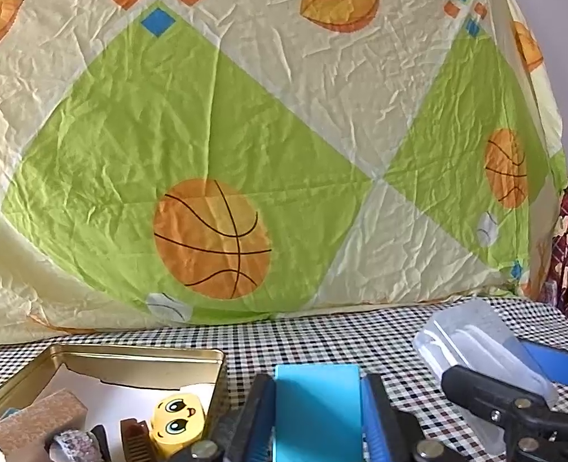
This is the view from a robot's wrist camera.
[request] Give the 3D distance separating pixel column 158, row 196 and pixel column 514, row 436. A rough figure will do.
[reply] Estimated: 0.42 m.
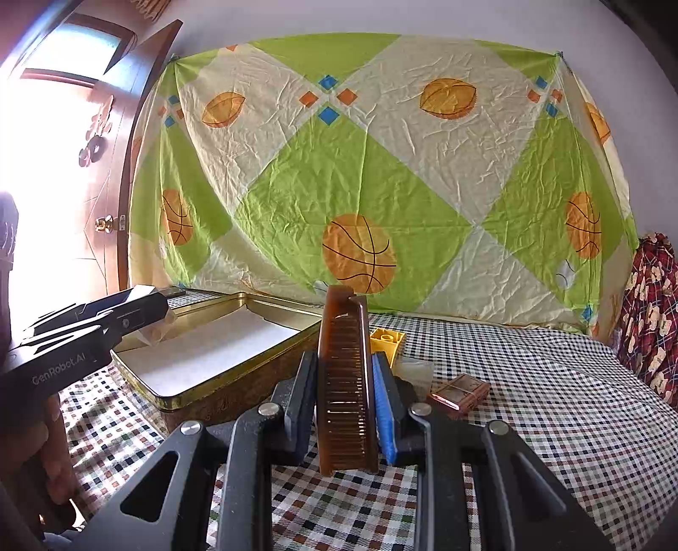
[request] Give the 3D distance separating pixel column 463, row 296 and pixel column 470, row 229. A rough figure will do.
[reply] Estimated: 0.14 m.
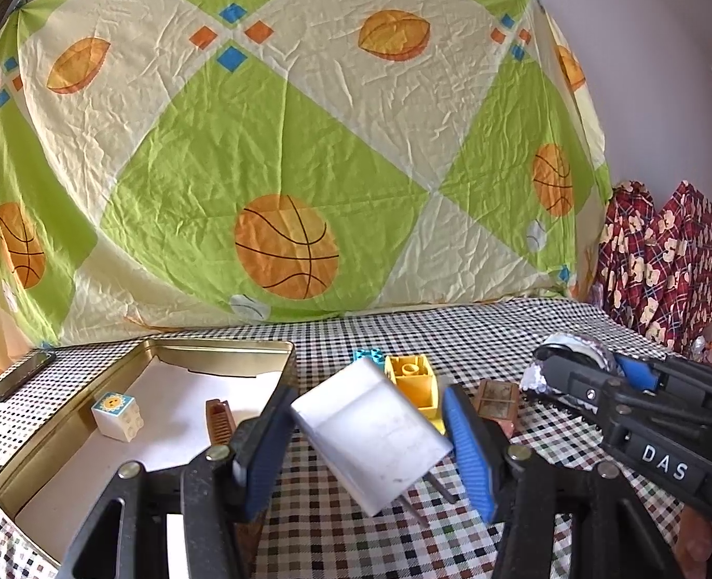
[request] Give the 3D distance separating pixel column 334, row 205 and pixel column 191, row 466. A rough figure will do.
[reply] Estimated: 0.43 m.
